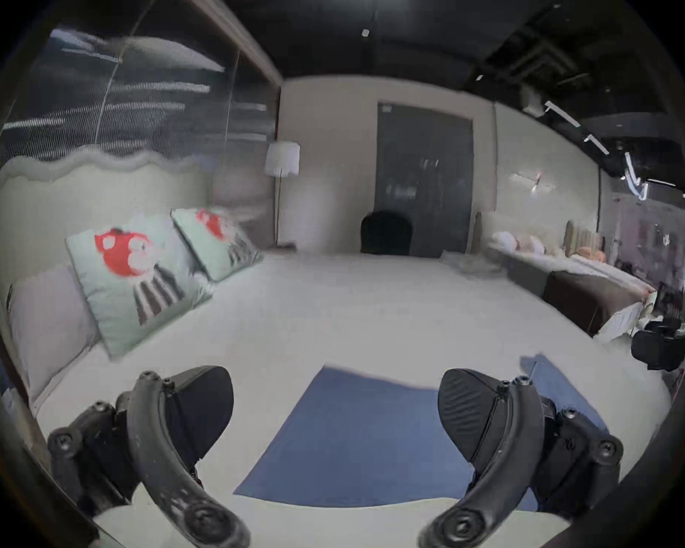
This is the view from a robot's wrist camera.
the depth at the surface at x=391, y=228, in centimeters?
approx. 189.2 cm
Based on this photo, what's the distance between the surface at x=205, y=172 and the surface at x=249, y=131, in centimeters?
approx. 99.3 cm
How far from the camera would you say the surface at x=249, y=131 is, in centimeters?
approx. 176.8 cm
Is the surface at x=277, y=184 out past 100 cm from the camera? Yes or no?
yes
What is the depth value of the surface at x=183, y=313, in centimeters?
approx. 52.1 cm
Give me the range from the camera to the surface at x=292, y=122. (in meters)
approx. 2.341 m
